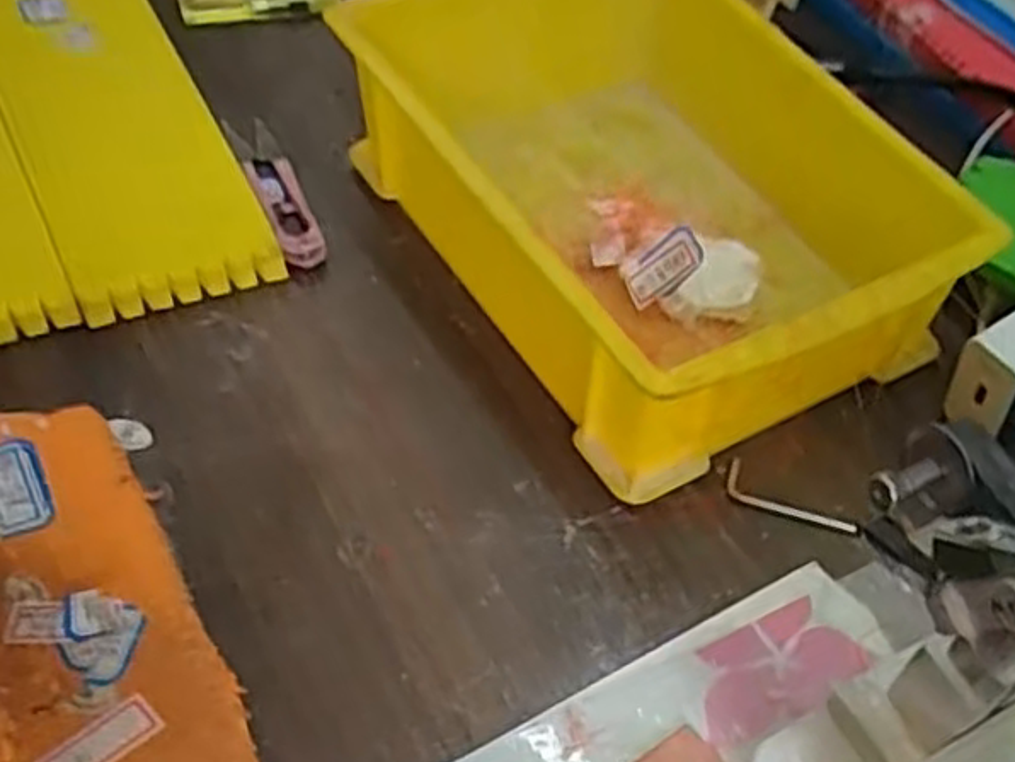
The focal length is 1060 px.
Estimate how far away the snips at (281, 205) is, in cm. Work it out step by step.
Edge pixels: (252, 124), (320, 268)
Actual size ≈ 7.1 cm
Apparent size = √((320 − 252)² + (268 − 124)²) = 159 px
Depth = focal length × actual size / apparent size = 1060 × 7.1 / 159 = 47.3 cm
